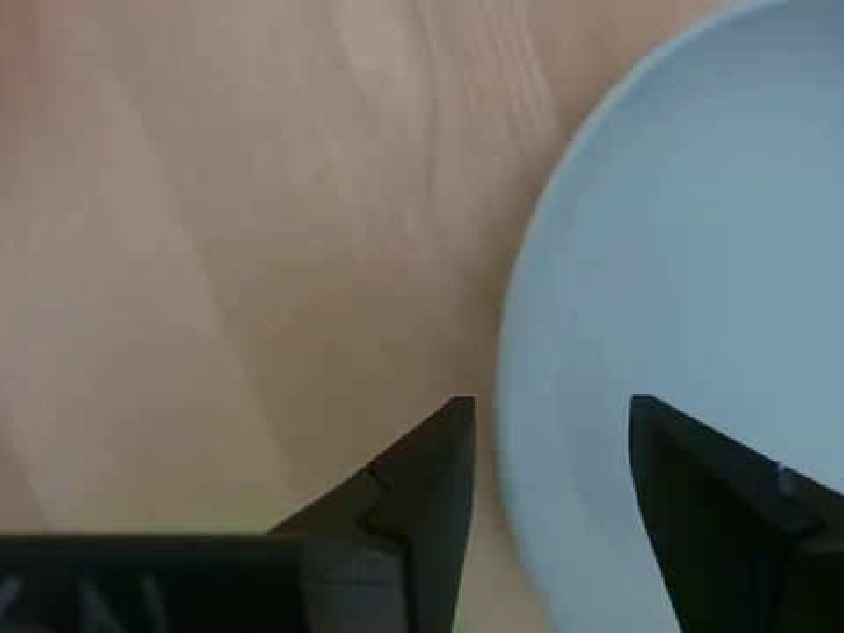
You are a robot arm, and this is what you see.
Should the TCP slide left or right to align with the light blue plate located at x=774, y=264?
Right.

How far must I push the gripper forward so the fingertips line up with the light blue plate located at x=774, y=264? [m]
0.043 metres.

